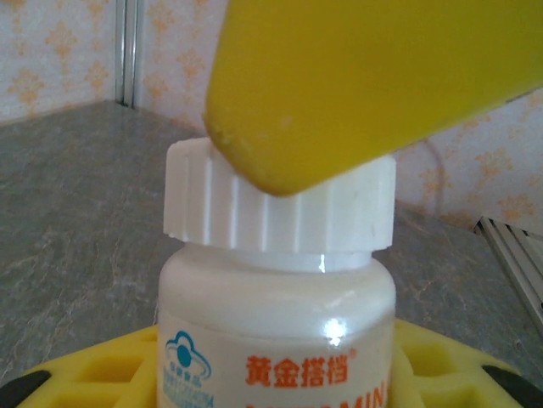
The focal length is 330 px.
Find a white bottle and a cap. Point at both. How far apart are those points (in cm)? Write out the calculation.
White bottle: pixel (277, 299), depth: about 5.2 cm
Cap: pixel (214, 208), depth: about 5.5 cm
Difference in the image plane: about 1.8 cm
Depth difference = 5.5 - 5.2 = 0.3 cm
Straight-line distance = sqrt(difference in the image plane^2 + depth difference^2) = sqrt(1.8^2 + 0.3^2) = 1.8 cm
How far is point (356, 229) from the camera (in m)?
0.056
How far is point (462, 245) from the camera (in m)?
0.493
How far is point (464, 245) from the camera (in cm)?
49.2
